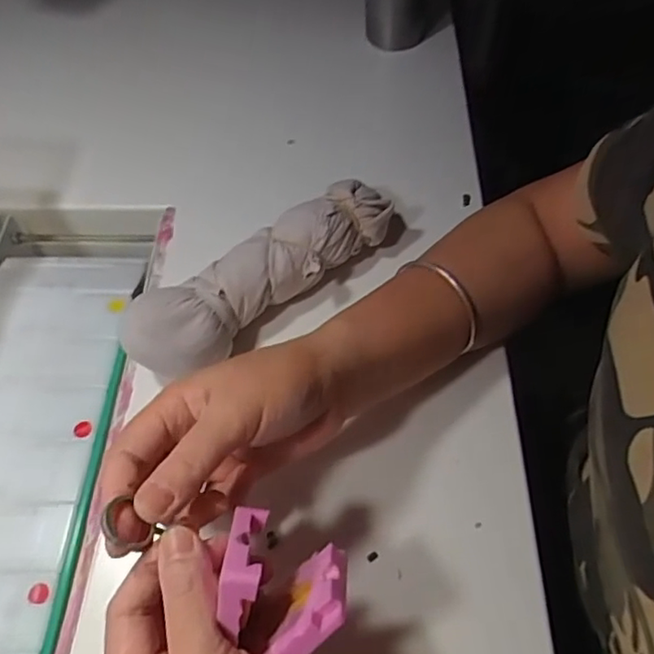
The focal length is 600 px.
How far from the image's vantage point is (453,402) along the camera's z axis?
1.270 ft

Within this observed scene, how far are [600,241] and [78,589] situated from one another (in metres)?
0.357

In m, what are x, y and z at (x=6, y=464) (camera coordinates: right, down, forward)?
(-0.194, 0.084, 0.363)

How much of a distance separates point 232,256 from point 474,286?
6.18 inches

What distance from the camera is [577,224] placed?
13.96 inches

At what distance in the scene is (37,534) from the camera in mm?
340

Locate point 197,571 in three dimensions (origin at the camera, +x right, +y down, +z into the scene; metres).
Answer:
(-0.052, 0.098, 0.241)

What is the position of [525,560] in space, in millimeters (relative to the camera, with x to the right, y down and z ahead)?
(110, 130, 332)

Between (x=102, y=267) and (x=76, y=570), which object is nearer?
(x=76, y=570)

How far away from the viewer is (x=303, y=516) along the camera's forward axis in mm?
352

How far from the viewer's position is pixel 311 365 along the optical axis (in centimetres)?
29.5

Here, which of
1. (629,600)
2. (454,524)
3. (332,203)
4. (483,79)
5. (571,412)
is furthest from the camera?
(483,79)

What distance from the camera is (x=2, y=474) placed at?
358mm

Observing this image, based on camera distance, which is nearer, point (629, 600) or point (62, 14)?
point (629, 600)

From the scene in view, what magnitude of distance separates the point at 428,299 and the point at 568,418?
21.9cm

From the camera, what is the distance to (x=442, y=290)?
35.4cm

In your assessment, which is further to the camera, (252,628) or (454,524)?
(454,524)

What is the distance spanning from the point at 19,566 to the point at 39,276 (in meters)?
0.212

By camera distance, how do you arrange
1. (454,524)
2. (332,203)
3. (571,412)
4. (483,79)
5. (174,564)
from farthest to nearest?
(483,79), (571,412), (332,203), (454,524), (174,564)

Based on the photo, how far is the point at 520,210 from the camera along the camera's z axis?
1.285 ft

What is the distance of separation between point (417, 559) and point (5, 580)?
0.226m

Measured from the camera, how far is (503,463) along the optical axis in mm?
364

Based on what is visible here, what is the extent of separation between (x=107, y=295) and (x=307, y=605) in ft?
0.899
